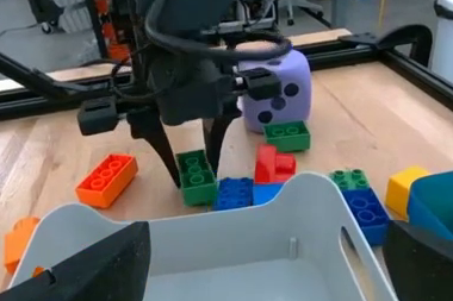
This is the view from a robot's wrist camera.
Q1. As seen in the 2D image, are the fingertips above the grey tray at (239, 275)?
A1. yes

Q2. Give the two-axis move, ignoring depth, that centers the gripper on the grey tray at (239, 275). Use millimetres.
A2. left 3 mm; down 124 mm

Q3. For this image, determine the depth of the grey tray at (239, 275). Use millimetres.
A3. roughly 295 mm

